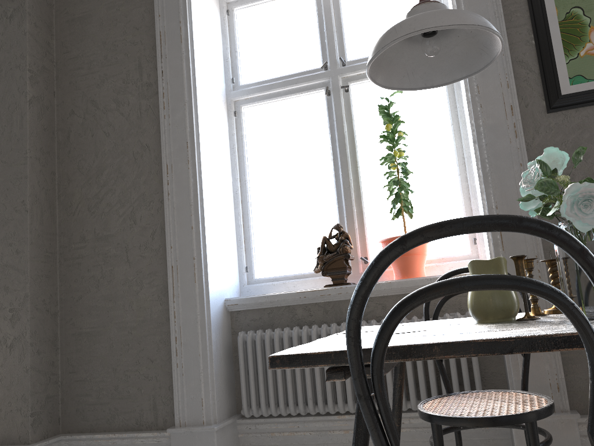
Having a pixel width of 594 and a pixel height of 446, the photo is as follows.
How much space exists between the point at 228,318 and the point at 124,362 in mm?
569

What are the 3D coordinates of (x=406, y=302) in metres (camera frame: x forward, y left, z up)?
(0.76, -0.13, -0.12)

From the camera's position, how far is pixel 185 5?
2.79m

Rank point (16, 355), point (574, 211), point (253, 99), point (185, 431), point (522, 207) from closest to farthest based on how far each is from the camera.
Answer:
point (574, 211) → point (522, 207) → point (185, 431) → point (16, 355) → point (253, 99)

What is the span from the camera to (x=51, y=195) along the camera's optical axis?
2.86 m

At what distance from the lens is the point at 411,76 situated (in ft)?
5.27

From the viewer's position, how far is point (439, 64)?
159 cm

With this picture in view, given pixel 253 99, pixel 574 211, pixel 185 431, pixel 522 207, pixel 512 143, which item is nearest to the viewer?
pixel 574 211

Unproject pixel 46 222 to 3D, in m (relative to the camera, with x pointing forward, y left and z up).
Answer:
(2.80, 1.49, 0.00)

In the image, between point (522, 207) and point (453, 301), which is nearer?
point (522, 207)

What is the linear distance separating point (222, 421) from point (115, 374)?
625mm

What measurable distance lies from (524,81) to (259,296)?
63.9 inches

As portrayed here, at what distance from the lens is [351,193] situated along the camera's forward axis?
9.21 ft

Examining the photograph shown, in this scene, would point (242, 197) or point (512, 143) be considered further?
point (242, 197)

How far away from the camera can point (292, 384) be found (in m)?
2.51

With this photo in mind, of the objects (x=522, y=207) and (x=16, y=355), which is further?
(x=16, y=355)

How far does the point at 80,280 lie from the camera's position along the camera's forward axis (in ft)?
9.13

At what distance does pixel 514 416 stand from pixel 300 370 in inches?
47.5

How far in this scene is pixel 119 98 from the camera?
2864mm

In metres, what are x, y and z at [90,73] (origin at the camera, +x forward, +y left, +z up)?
(2.94, 1.31, 0.86)

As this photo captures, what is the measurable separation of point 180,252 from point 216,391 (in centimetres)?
71

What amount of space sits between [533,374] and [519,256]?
0.98 meters

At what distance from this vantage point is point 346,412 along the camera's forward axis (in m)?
2.51
